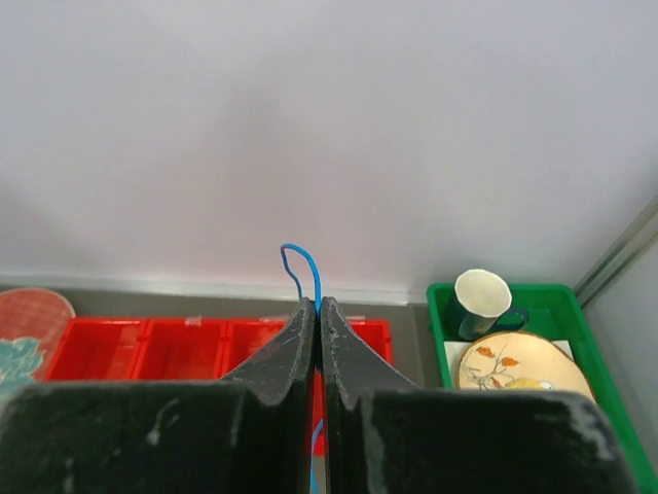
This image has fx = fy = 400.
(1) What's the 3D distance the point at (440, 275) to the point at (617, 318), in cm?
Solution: Roughly 28.6 centimetres.
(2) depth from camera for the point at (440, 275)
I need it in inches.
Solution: Roughly 28.0 inches.
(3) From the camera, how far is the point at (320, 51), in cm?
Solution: Roughly 42.2 centimetres.
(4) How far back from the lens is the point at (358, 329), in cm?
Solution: Roughly 61.9 centimetres.
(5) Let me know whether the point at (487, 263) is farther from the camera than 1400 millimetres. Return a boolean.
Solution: False
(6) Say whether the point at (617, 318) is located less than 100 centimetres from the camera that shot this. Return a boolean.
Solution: True
